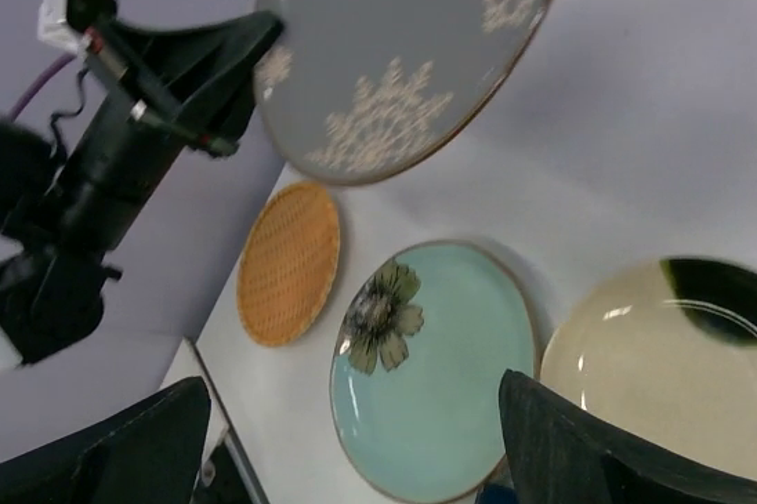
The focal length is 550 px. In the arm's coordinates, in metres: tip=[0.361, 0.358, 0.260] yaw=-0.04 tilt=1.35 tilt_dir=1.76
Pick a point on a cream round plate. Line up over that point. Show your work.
Cream round plate: pixel (688, 352)
Where the gripper would land: (656, 455)
Gap right in the image ≈ 0.028 m
Gap up in the image ≈ 0.052 m
Image right, in the arm's axes = (cos(yaw), sin(yaw)) = (cos(-0.04), sin(-0.04)) = (0.999, -0.040)
Image up, in the arm's axes = (-sin(yaw), cos(yaw)) = (0.040, 0.999)
Move = gap right × image right + gap up × image up = 0.028 × (0.999, -0.040) + 0.052 × (0.040, 0.999) = (0.030, 0.051) m
New position = tip + move = (0.361, 0.358) + (0.030, 0.051) = (0.391, 0.409) m
Length of the move = √(0.030² + 0.051²) = 0.059 m
Lined up before the move (within 0.02 m)? 0.059 ≥ 0.02, so no
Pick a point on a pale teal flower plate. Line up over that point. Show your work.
Pale teal flower plate: pixel (433, 332)
Where the gripper would land: (656, 455)
Gap right in the image ≈ -0.142 m
Gap up in the image ≈ 0.107 m
Image right, in the arm's axes = (cos(yaw), sin(yaw)) = (cos(-0.04), sin(-0.04)) = (0.999, -0.040)
Image up, in the arm's axes = (-sin(yaw), cos(yaw)) = (0.040, 0.999)
Move = gap right × image right + gap up × image up = -0.142 × (0.999, -0.040) + 0.107 × (0.040, 0.999) = (-0.138, 0.113) m
New position = tip + move = (0.361, 0.358) + (-0.138, 0.113) = (0.223, 0.471) m
Length of the move = √((-0.138)² + 0.113²) = 0.178 m
Lined up before the move (within 0.02 m)? 0.178 ≥ 0.02, so no
